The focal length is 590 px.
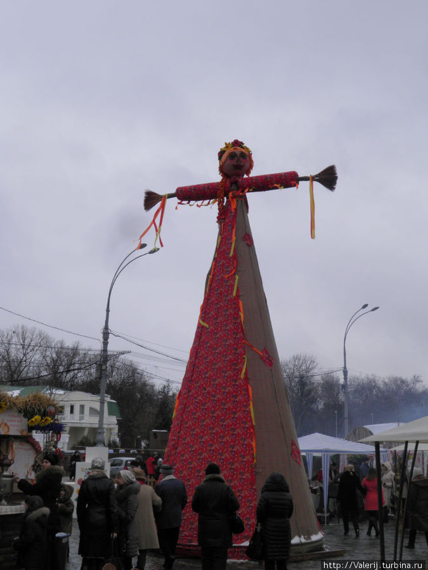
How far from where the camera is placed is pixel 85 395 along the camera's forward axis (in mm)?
50750

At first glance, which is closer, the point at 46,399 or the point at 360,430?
the point at 46,399

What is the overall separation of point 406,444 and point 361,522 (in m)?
9.71

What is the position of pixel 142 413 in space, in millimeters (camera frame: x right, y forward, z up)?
(-7260, 60219, -13191)

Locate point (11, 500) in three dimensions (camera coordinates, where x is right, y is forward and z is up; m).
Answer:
(-2.73, 7.95, -2.91)

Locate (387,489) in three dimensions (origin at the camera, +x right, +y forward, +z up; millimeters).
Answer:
(4129, 14000, -4860)

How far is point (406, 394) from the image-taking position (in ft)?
225

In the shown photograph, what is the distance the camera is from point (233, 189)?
987cm

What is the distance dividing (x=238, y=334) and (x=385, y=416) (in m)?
60.8

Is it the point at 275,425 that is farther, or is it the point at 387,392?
the point at 387,392

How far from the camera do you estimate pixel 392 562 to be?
302 inches

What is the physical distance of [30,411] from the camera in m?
8.67

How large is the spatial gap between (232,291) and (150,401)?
57.1m

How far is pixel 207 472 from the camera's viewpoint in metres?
6.72

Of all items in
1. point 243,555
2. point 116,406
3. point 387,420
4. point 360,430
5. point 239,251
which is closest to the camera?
point 243,555

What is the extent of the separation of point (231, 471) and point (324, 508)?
7856 mm

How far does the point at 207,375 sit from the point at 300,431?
181ft

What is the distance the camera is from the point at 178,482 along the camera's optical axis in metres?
7.69

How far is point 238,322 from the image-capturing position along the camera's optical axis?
9031mm

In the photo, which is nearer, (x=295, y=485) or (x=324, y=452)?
(x=295, y=485)

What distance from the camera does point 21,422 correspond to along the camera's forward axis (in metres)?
8.71

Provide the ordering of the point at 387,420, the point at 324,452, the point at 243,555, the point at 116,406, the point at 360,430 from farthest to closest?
the point at 387,420 → the point at 116,406 → the point at 360,430 → the point at 324,452 → the point at 243,555

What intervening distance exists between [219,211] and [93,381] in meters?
55.1
